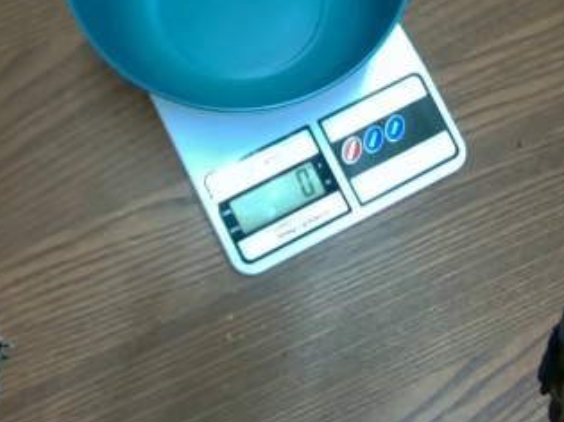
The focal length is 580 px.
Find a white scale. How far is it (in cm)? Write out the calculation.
Pixel: (301, 167)
Edges: (195, 190), (430, 79)
Apparent size = sqrt((430 - 195)^2 + (190 - 79)^2) = 260 px
Physical size: about 15.2 cm
Distance = focal length * physical size / apparent size = 580 * 15.2 / 260 = 33.9 cm
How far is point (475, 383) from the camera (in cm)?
32.8
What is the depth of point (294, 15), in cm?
33.8
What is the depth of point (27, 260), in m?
0.337
